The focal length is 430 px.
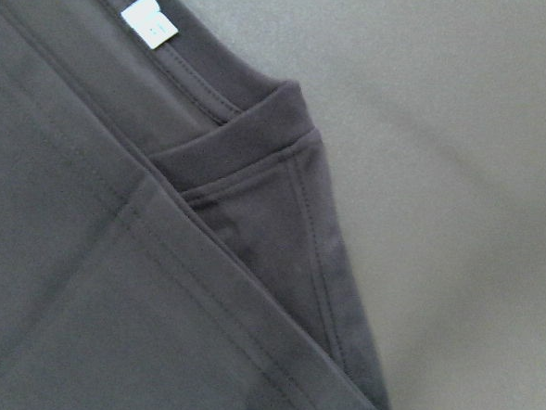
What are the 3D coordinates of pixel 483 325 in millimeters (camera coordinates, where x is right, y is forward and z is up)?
(73, 147, -42)

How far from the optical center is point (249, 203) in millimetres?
157

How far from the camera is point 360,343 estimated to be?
151 mm

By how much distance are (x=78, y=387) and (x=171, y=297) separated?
0.05 metres

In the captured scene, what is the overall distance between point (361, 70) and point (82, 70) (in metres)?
0.10

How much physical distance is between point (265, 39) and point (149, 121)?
5.3cm

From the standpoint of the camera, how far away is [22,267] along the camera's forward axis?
163 mm

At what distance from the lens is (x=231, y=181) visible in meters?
0.16

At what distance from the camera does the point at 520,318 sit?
14.6 cm

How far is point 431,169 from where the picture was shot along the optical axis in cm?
15.1

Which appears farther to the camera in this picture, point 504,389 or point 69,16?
point 69,16

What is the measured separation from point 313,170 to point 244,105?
3.5cm

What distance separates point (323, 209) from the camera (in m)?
0.15

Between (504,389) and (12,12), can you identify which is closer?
(504,389)

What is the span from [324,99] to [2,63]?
126mm

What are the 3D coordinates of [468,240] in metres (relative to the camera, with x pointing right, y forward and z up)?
(0.068, 0.149, -0.012)

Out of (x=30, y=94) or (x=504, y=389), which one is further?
(x=30, y=94)

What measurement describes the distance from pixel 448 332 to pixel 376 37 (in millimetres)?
107

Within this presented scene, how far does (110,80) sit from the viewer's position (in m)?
0.16

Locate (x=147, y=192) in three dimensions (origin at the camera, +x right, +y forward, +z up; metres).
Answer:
(-0.047, 0.160, 0.005)

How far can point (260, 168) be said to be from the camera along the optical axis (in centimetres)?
15.7
